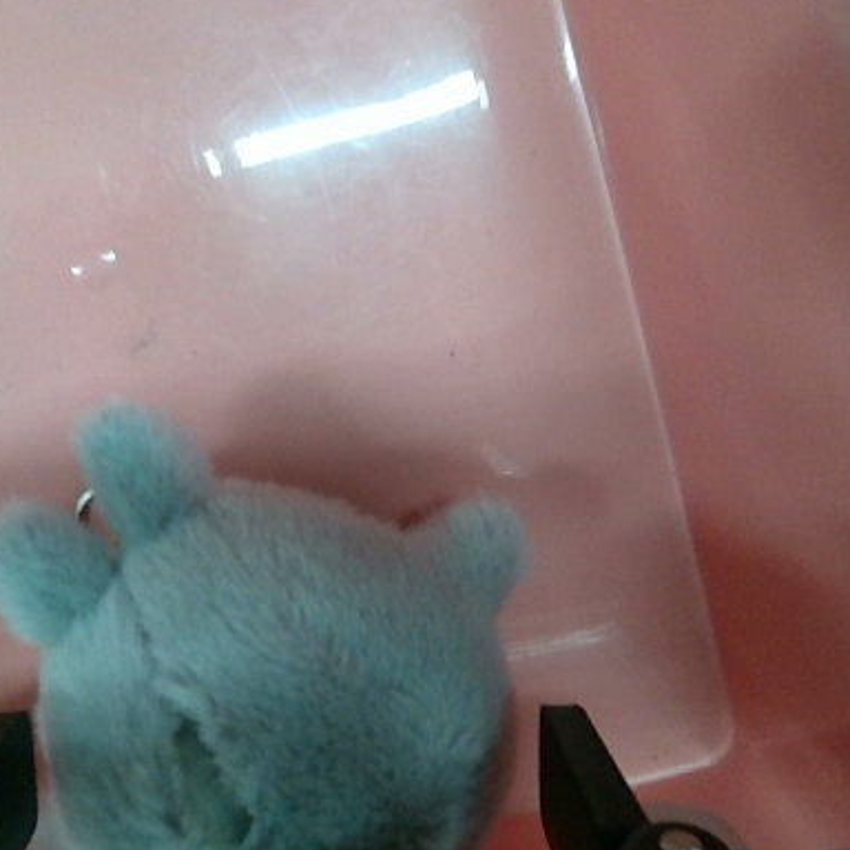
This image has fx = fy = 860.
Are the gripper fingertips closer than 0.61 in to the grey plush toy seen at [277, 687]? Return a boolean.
false
